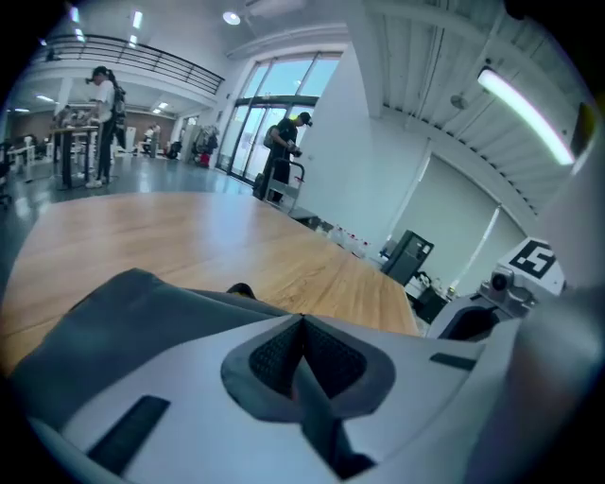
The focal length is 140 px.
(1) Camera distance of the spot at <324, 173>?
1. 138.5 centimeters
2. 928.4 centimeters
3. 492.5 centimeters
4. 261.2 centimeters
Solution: 4
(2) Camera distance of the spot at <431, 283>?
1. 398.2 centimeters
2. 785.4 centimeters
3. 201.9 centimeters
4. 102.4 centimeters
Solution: 3
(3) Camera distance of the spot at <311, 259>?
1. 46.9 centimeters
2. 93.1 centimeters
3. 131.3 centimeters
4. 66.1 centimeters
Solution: 1
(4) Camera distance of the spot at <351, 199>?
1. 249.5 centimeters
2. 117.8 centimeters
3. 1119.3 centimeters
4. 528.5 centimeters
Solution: 1
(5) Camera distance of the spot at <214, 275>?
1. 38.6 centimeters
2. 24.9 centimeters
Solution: 2
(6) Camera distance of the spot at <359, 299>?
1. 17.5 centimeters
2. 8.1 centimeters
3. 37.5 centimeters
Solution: 3
